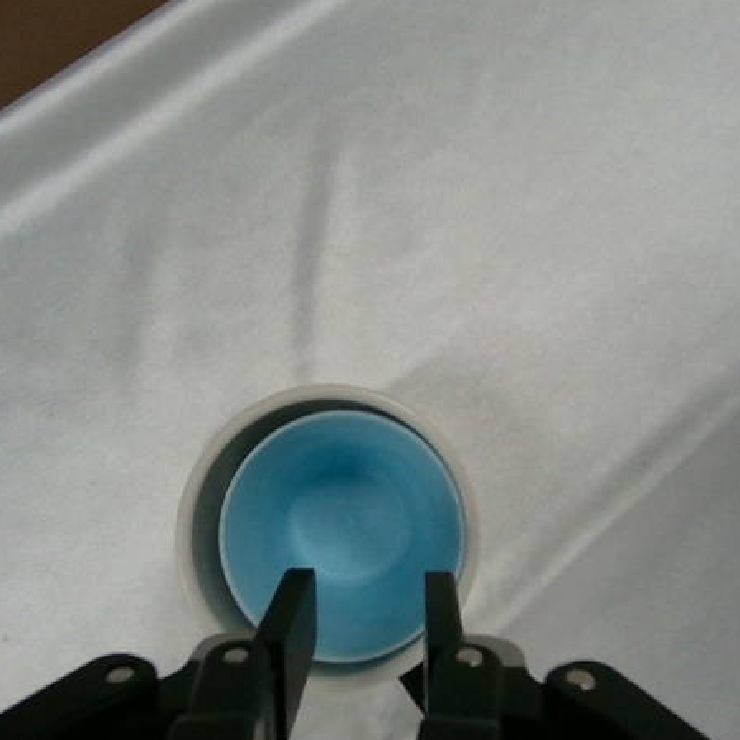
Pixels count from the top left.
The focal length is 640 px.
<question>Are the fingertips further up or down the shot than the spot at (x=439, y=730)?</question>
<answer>up</answer>
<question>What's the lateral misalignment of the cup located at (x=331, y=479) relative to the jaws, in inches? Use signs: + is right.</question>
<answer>-0.8</answer>
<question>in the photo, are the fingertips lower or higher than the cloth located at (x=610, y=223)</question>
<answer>lower</answer>
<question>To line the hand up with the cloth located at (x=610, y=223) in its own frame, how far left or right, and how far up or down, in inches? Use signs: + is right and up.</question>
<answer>(+4.3, +5.0)</answer>
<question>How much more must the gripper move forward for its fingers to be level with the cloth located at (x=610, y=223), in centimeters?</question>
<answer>16.0</answer>
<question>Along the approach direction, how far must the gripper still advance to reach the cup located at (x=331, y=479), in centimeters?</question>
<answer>8.9</answer>
